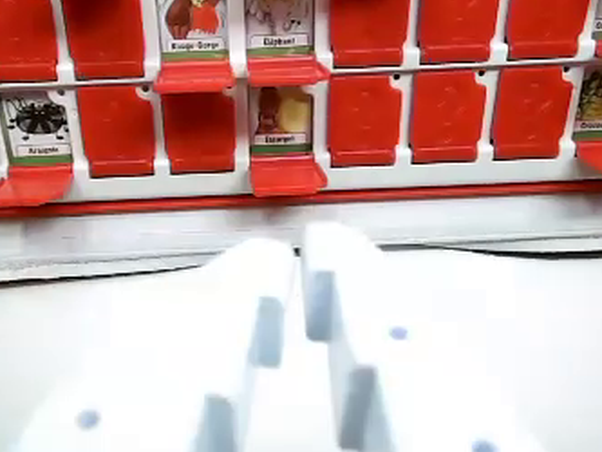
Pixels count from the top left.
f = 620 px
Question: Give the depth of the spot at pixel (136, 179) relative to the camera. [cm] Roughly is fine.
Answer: From the lens, the spot at pixel (136, 179) is about 24 cm away.

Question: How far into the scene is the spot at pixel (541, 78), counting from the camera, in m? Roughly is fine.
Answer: The camera is separated from the spot at pixel (541, 78) by 0.25 m.

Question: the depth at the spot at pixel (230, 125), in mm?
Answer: The spot at pixel (230, 125) has a depth from the camera of 239 mm.

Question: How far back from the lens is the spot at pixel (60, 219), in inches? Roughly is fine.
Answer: Relative to the camera, the spot at pixel (60, 219) sits at a depth of 10 in.

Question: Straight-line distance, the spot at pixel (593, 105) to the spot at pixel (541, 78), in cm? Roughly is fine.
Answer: Taking depth into account, the spot at pixel (593, 105) and the spot at pixel (541, 78) are 3 cm apart.

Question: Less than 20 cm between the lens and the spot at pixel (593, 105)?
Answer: No.

